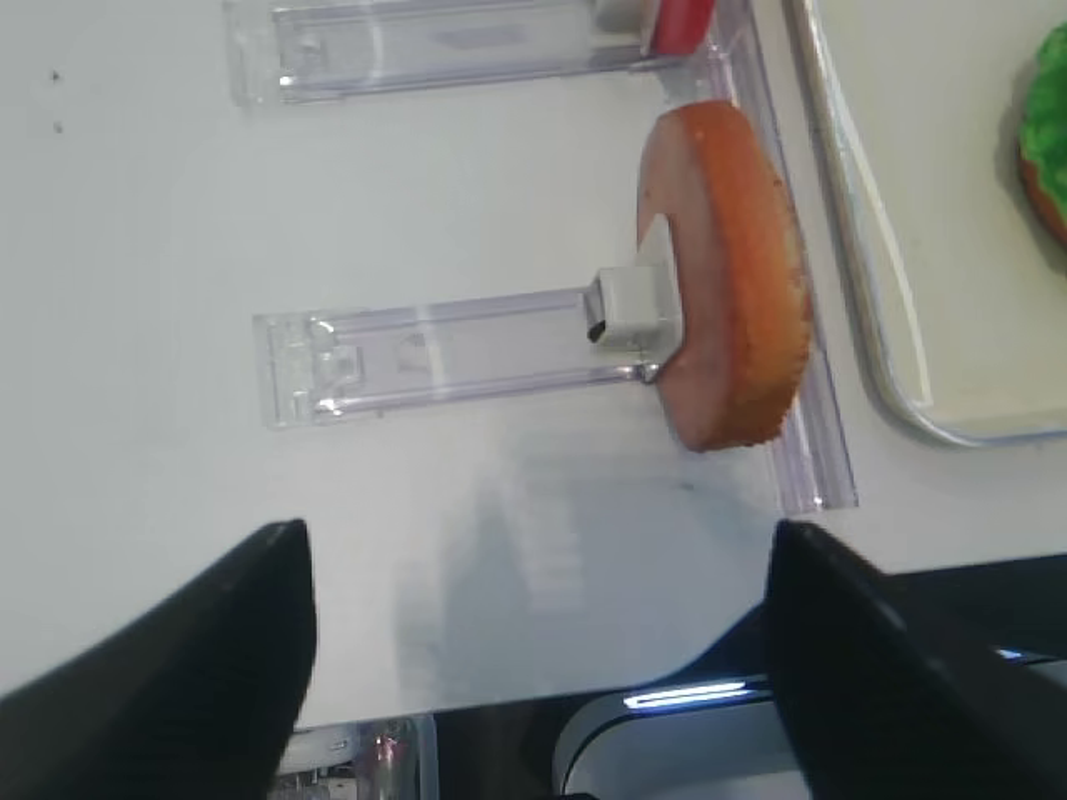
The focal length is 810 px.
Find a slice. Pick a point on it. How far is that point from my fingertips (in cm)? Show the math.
Where the fingertips would meet: pixel (542, 551), depth ≈ 12.1 cm
Slice: pixel (727, 387), depth ≈ 19.2 cm
Forward = object depth − fingertip depth = 19.2 − 12.1 = 7.1 cm
Right of the fingertips ≈ 4.4 cm
Down from the fingertips ≈ -2.2 cm
Distance = √(forward² + right² + down²) = √(7.1² + 4.4² + (-2.2)²) = 8.6 cm
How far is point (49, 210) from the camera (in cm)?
27.6
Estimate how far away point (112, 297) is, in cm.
27.1
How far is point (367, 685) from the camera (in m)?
0.25
